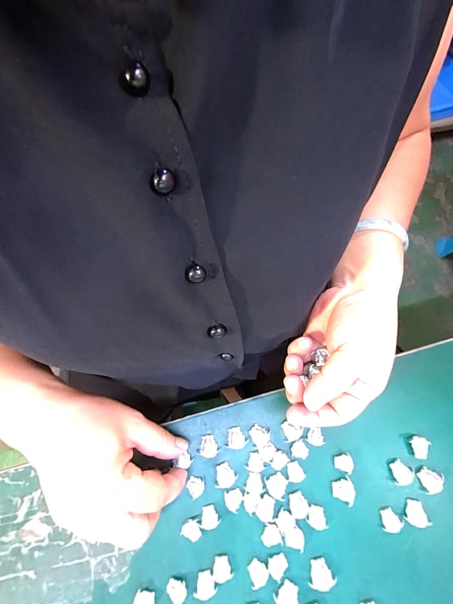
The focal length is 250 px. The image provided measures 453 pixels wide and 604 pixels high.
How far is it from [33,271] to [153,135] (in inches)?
3.51

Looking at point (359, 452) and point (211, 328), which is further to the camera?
point (359, 452)

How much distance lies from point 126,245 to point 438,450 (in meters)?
0.295

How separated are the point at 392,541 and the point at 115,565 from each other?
0.216 m

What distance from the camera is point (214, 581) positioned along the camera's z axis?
190 mm

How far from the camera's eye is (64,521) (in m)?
0.174

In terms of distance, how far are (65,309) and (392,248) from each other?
24.6 cm

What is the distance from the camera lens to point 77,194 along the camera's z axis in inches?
4.60

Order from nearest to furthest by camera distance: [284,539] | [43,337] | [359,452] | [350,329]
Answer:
[43,337] < [350,329] < [284,539] < [359,452]

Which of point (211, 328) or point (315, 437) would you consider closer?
point (211, 328)

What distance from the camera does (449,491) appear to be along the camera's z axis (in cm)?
20.8

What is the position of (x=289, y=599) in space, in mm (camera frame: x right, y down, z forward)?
(46, 220, 187)

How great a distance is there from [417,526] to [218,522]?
0.158 metres

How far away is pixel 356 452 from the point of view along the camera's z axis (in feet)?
0.730

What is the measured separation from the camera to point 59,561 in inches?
7.69

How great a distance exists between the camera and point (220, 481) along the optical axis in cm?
21.0

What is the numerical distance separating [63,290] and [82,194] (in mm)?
51

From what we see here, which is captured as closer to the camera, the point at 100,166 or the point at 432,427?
the point at 100,166

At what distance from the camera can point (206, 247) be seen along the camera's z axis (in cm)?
13.4

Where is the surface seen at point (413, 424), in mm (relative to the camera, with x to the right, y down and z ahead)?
(169, 111, 229)

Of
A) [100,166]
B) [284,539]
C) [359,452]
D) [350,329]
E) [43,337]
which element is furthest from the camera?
[359,452]

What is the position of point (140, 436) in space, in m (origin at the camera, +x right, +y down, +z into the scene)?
(-0.065, 0.103, 0.193)

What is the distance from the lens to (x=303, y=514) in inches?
8.03
